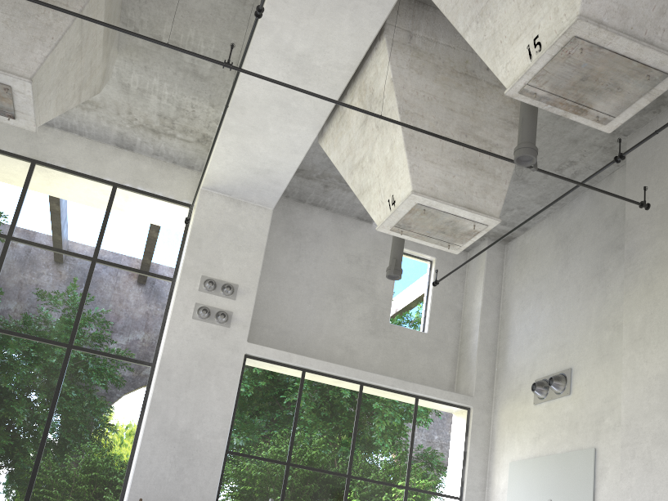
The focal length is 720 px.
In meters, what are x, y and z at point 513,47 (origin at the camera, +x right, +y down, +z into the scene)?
(1.66, -1.86, 6.92)

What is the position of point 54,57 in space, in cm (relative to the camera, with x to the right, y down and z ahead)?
(-307, -210, 814)

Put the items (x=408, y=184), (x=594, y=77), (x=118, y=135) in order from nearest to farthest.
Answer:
(x=594, y=77), (x=408, y=184), (x=118, y=135)

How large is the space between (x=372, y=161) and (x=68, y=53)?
12.8 ft

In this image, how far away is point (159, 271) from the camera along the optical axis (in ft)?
111

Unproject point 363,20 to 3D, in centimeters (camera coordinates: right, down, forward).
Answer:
(36, -278, 910)

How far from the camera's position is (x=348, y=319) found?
14.4 metres

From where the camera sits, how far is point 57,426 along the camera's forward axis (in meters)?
24.8

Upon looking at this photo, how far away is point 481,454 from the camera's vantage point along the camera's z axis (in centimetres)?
1338

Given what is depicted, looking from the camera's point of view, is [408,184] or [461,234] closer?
[408,184]

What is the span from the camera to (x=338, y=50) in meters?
9.64

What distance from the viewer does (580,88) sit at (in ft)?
22.2

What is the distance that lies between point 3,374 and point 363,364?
14.4m

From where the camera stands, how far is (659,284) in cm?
979

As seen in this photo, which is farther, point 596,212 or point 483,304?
point 483,304

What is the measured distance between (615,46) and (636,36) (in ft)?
0.57

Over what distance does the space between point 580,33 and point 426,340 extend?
9.34m

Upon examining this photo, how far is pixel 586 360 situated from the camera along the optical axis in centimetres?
1151

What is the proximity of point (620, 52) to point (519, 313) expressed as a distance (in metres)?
8.27

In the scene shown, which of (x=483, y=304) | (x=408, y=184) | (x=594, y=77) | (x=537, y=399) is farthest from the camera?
(x=483, y=304)

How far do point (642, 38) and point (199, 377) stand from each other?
8.63 m

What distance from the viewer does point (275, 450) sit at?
27.8m

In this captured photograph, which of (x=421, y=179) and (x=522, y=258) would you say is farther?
(x=522, y=258)
